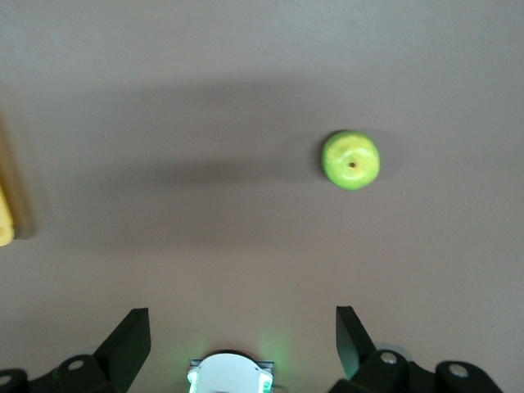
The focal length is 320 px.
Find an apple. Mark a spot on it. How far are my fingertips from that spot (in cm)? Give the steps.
Where the fingertips would meet: at (243, 313), depth ≈ 16.4 cm
Apple: at (350, 155), depth ≈ 42.5 cm
Forward = object depth − fingertip depth = 42.5 − 16.4 = 26.1 cm
Right of the fingertips ≈ 12.6 cm
Down from the fingertips ≈ -11.7 cm
Distance = √(forward² + right² + down²) = √(26.1² + 12.6² + (-11.7)²) = 31.3 cm
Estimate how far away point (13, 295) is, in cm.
65.0
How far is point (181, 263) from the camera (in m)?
0.59
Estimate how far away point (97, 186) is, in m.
0.53
